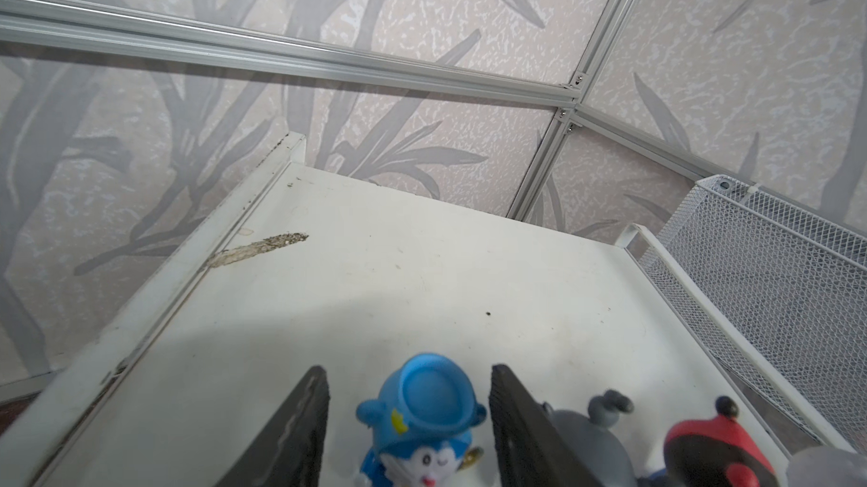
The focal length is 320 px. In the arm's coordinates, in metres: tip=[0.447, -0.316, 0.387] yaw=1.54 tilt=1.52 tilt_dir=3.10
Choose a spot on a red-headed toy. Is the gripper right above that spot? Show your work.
Red-headed toy: pixel (713, 456)
Spot straight below the gripper: (381, 452)
Offset right in the picture ≈ 0.099 m
Offset up in the picture ≈ -0.007 m
Picture right, in the arm's axes = (cos(yaw), sin(yaw)) = (cos(1.54), sin(1.54)) = (0.031, 1.000)
Picture up, in the arm's axes = (-sin(yaw), cos(yaw)) = (-1.000, 0.031)
Move = offset right * picture right + offset up * picture up = 0.099 * (0.031, 1.000) + (-0.007) * (-1.000, 0.031) = (0.010, 0.099) m
Goal = tip + move = (0.447, -0.316) + (0.010, 0.099) = (0.457, -0.217) m
Length of the move = sqrt(0.010^2 + 0.099^2) = 0.100 m
Lined up (within 0.02 m)? 0.100 >= 0.02, so no
